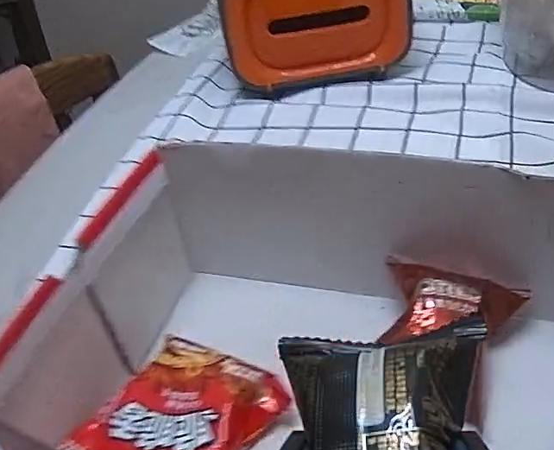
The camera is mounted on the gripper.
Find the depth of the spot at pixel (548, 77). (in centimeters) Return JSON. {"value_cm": 60.7}
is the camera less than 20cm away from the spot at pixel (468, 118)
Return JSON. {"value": false}
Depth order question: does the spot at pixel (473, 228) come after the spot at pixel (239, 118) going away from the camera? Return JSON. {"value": false}
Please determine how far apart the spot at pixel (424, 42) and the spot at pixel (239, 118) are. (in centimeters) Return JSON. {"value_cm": 24.5}
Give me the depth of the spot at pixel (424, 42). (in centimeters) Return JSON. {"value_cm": 71.8}
